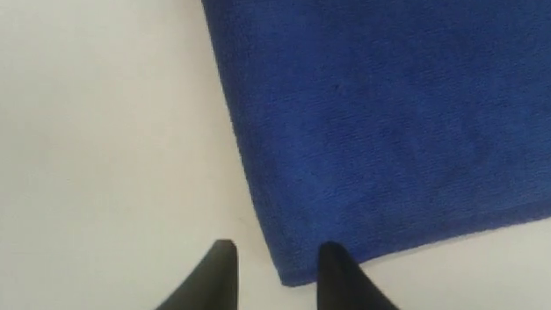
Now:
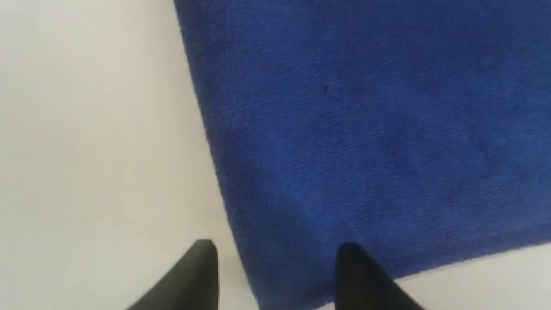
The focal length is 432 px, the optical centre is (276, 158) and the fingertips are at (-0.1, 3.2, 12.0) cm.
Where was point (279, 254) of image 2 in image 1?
[297, 230]
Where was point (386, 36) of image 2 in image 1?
[388, 41]
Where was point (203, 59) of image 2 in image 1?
[231, 64]
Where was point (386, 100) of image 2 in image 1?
[388, 96]
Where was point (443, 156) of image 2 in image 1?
[439, 145]
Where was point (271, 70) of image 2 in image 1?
[288, 72]
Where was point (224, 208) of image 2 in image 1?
[249, 191]
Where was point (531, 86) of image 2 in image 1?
[515, 83]
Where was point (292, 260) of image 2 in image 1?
[308, 235]
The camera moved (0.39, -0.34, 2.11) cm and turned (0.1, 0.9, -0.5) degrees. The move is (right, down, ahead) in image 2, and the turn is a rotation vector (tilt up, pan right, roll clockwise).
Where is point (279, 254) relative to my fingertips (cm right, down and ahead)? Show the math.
In image 1: (297, 230)
Lens distortion: small
Without the rotation = (297, 230) rotated by (-0.1, -0.9, 0.5) degrees = (290, 231)
Disparity in y = 231 − 254 = -23 px
Pixels from centre = 231 − 158 = 73 px
Depth = (focal length × move down − pixels from centre × move ahead) ÷ disparity = (432 × (-0.34) − 73 × 2.11) ÷ (-23) = (-146.88 − 154.03) ÷ (-23) = -300.91 ÷ (-23) = 13.1 cm
Right of the camera = (x − centre x) × depth ÷ focal length = (279 − 276) × 13.1 ÷ 432 = 0.1 cm
Down from the camera = (y − centre y) × depth ÷ focal length = (254 − 158) × 13.1 ÷ 432 = 2.9 cm
From the fingertips = (right, down, depth) − fingertips = (0.1, 2.9, 13.1) − (-0.1, 3.2, 12.0) = (0.2, -0.3, 1.1) cm
Between the fingers? maybe
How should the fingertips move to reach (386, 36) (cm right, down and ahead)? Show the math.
In image 1: (388, 41)
Lens distortion: small
Without the rotation = (388, 41) rotated by (-0.1, -0.9, 0.5) degrees = (382, 43)
Disparity in y = 43 − 36 = 7 px, too small to triangulate
Estimated depth ≈ 13.4 cm
Right of the camera = (x − centre x) × depth ÷ focal length = (386 − 276) × 13.4 ÷ 432 = 3.4 cm
Down from the camera = (y − centre y) × depth ÷ focal length = (36 − 158) × 13.4 ÷ 432 = -3.8 cm
From the fingertips = (right, down, depth) − fingertips = (3.4, -3.8, 13.4) − (-0.1, 3.2, 12.0) = (3.5, -7.0, 1.4) cm
Between the fingers? no
